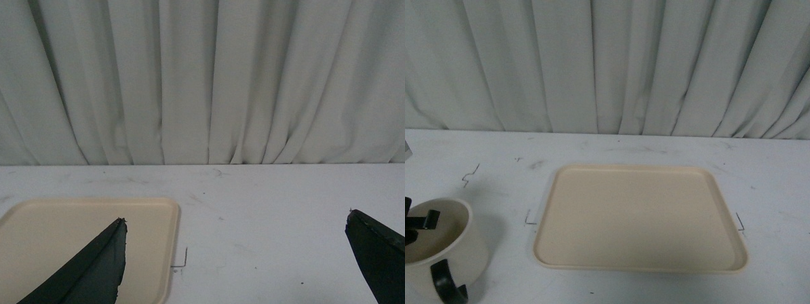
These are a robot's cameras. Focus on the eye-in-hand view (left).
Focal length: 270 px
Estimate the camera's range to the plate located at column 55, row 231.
It's about 17.6 inches away.
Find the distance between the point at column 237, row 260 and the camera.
About 15.4 inches.
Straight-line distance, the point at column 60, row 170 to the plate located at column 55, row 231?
That's roughly 7.5 inches.
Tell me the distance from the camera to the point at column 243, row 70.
18.4 inches, roughly.
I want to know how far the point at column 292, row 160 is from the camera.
Somewhere near 23.9 inches.
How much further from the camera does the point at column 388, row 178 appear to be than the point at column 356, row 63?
Looks like 3.4 inches.
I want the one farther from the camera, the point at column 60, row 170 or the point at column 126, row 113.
The point at column 60, row 170 is deeper.
